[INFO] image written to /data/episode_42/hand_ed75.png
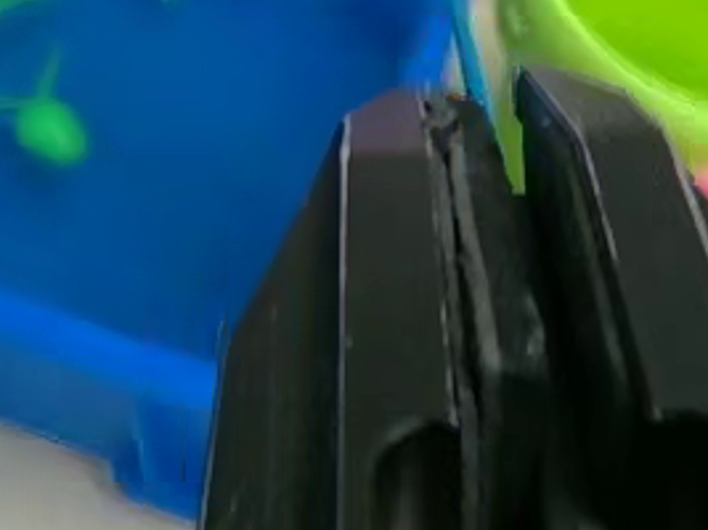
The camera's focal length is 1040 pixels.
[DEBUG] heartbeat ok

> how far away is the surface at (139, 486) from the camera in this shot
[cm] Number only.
25.6
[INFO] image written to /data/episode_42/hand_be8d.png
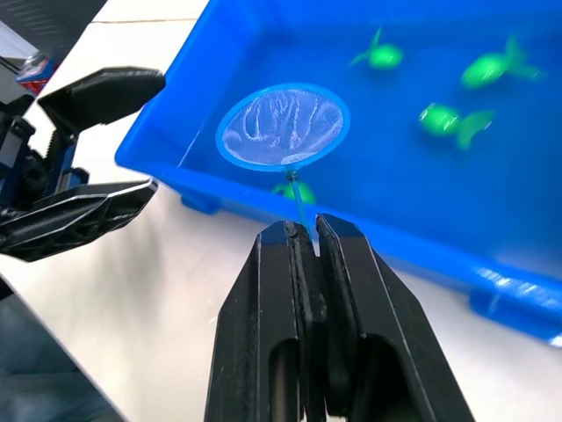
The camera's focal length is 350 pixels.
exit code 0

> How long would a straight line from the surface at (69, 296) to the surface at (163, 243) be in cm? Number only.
11.0
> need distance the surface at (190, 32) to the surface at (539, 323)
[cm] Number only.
29.2
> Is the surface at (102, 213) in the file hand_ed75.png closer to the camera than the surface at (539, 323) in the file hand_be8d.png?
No.
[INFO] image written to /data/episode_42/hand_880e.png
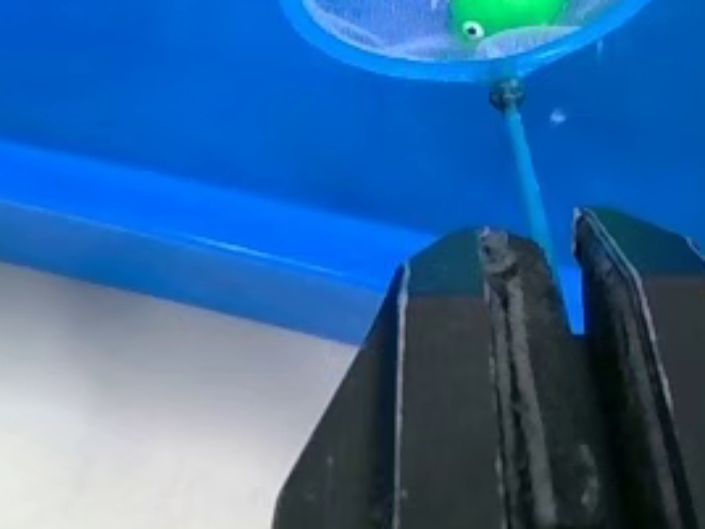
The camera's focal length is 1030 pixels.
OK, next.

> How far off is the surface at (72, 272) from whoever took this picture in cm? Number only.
24.4
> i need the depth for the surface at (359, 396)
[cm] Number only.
7.0
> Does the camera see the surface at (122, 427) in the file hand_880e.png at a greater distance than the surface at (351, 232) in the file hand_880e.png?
Yes.
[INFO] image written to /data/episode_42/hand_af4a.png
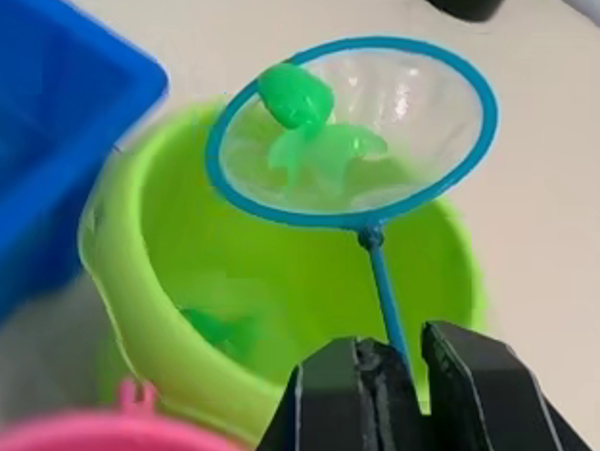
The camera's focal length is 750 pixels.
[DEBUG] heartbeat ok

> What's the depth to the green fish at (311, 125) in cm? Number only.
21.9
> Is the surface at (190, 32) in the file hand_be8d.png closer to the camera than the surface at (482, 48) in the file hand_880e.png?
No.
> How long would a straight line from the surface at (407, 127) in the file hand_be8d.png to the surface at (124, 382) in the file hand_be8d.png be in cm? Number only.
26.3
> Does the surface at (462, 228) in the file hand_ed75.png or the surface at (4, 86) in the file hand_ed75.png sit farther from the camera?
surface at (4, 86) in the file hand_ed75.png
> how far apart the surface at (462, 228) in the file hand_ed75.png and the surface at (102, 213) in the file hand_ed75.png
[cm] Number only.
22.9
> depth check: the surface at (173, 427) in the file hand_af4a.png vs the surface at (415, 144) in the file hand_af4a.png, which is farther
surface at (415, 144) in the file hand_af4a.png
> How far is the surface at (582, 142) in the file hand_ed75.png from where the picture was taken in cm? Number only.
7.2
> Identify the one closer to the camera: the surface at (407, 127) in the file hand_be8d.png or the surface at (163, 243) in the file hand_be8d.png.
surface at (407, 127) in the file hand_be8d.png
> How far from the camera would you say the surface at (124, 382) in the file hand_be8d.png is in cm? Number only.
24.4
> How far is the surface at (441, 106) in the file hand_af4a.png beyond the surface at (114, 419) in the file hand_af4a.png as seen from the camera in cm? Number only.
4.1
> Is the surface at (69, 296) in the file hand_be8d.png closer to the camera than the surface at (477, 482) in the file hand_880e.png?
No.
